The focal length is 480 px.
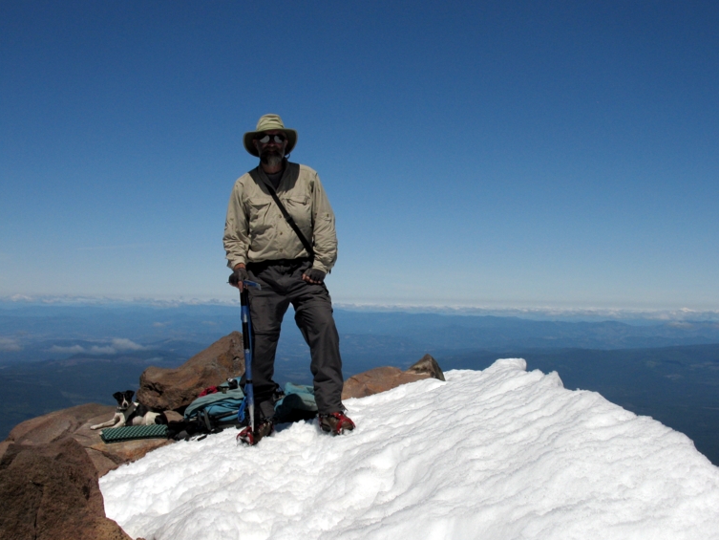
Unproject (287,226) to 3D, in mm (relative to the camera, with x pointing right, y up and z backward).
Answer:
(-1053, 643, -7279)

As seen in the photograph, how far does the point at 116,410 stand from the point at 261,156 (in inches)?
333

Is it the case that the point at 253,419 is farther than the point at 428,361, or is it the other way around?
the point at 428,361

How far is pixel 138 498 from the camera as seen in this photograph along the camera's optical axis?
5800 mm

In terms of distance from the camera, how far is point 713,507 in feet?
10.0

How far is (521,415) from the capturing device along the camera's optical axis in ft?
18.1

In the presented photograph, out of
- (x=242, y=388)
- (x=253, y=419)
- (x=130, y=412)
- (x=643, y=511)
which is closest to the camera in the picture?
(x=643, y=511)

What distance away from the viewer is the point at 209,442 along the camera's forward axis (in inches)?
290

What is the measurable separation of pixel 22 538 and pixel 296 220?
188 inches

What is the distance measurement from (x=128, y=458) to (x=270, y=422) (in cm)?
249

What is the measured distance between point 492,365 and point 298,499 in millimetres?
6733

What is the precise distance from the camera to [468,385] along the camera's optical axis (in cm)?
814

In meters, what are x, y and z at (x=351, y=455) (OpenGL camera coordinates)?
(-0.09, -2.36, -6.09)

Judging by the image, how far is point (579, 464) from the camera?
12.8 ft

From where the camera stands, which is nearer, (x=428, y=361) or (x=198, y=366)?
(x=198, y=366)

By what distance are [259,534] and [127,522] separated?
169 centimetres

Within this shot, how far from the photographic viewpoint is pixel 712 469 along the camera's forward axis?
11.0 ft

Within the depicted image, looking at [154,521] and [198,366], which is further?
[198,366]

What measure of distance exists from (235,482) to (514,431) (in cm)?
325

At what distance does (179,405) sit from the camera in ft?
35.5

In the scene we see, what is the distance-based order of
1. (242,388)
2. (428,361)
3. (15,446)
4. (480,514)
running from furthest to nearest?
1. (428,361)
2. (242,388)
3. (15,446)
4. (480,514)

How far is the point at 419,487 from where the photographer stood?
15.3 ft

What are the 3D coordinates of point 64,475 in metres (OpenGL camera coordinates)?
(-2.54, -1.78, -4.26)
